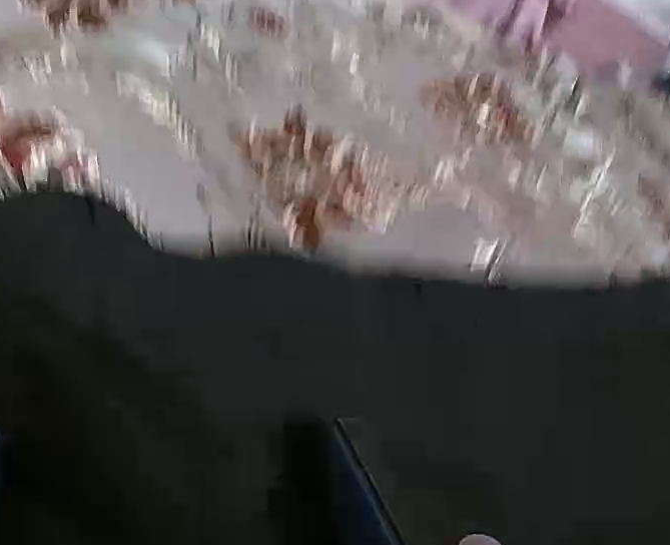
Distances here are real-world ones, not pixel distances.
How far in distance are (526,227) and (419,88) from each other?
25.7 cm

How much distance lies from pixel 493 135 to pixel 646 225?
0.31 m

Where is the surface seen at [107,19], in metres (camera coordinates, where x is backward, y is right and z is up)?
(-0.486, -0.191, 0.227)

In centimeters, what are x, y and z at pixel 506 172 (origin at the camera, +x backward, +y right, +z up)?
(-59.1, 17.3, 9.5)

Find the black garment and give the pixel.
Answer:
(272, 356)

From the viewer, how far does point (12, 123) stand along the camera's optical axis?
27.5 centimetres

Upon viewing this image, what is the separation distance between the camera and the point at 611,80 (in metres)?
1.05

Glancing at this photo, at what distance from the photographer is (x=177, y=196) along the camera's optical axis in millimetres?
319

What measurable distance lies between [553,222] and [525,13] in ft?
1.96

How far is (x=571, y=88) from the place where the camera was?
96.7cm

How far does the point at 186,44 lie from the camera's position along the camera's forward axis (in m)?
0.51

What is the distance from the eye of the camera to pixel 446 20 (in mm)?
879

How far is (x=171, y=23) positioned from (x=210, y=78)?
0.253 ft

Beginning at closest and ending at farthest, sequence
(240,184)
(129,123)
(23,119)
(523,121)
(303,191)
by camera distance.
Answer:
(23,119), (129,123), (240,184), (303,191), (523,121)

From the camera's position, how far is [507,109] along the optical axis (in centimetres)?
69.2

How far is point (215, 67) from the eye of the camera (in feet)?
1.67

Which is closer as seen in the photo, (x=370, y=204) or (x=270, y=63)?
(x=370, y=204)

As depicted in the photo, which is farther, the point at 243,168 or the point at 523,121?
the point at 523,121
